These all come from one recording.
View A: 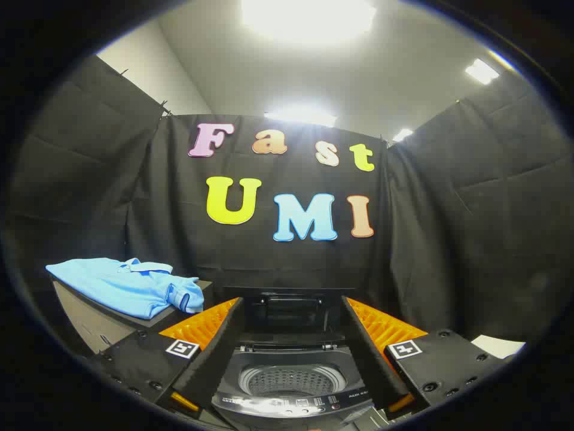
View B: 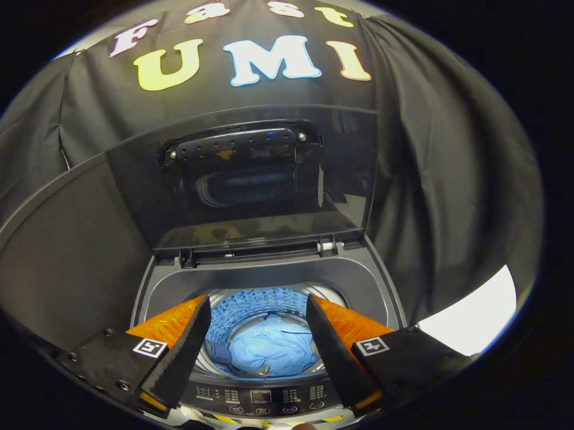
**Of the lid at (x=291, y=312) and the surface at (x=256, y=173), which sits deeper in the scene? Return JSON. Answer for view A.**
{"value": "surface at (x=256, y=173)"}

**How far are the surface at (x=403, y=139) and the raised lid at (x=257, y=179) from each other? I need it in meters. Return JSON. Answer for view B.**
{"value_m": 0.751}

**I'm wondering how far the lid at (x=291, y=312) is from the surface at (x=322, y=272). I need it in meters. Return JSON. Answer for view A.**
{"value_m": 0.594}

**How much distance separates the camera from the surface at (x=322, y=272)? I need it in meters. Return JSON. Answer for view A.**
{"value_m": 1.016}

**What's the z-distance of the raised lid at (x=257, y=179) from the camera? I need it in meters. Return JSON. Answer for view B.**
{"value_m": 0.239}

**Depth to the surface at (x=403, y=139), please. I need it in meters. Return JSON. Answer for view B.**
{"value_m": 0.660}

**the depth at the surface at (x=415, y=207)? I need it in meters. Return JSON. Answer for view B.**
{"value_m": 0.719}

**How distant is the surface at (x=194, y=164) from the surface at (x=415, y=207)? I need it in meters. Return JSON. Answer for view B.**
{"value_m": 0.840}

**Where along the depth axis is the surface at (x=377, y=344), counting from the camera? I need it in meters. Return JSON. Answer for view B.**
{"value_m": 0.064}

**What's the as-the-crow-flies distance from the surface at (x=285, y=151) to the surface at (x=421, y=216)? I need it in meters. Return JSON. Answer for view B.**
{"value_m": 0.747}

